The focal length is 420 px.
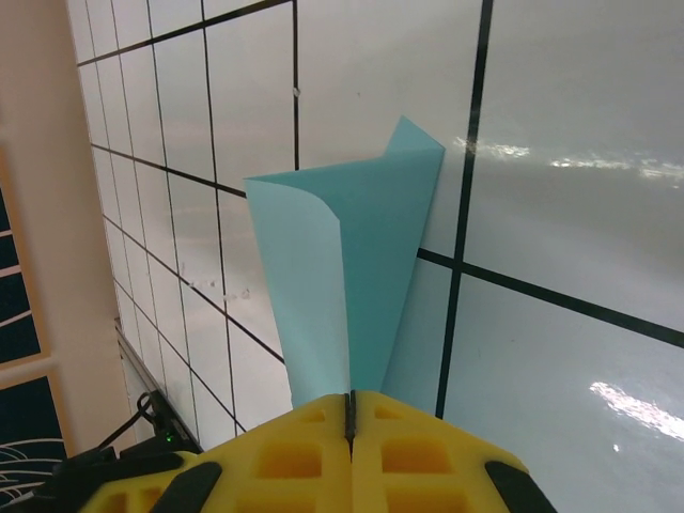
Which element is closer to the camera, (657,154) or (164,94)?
(657,154)

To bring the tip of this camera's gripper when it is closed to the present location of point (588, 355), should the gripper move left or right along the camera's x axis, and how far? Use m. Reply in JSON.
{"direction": "right", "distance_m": 0.070}

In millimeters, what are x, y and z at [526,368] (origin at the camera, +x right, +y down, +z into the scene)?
(61, 35, 138)

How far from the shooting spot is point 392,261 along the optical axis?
160 mm

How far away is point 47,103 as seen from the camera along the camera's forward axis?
0.563 meters

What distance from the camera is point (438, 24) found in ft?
0.447

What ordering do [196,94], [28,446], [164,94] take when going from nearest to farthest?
[196,94] < [164,94] < [28,446]

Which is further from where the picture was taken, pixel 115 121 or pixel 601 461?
pixel 115 121

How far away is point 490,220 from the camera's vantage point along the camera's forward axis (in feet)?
0.450

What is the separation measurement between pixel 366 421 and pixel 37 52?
68.5cm

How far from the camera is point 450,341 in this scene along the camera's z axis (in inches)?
6.31

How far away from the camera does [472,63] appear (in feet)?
0.427

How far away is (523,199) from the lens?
0.127 m

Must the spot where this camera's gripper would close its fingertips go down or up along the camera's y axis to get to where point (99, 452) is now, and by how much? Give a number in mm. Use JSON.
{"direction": "down", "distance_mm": 174}

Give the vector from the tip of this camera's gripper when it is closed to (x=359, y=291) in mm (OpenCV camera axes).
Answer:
(5, -23, 72)

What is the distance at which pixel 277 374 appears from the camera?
0.920 ft

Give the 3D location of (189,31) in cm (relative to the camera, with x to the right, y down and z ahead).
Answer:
(-10.1, -15.2, 27.7)

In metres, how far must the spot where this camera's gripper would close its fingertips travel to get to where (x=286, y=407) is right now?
0.200

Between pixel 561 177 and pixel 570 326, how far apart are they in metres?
0.043

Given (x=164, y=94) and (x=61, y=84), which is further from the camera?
(x=61, y=84)

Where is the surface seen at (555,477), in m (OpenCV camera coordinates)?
(0.070, 0.071, 0.138)

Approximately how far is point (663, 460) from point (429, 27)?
0.477ft

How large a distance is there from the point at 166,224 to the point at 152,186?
4.4 cm

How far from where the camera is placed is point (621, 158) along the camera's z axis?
10.5 centimetres

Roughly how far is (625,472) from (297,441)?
0.107m

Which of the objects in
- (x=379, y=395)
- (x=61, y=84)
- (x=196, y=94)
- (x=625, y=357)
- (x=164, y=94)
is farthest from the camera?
(x=61, y=84)

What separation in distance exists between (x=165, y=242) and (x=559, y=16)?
1.248 feet
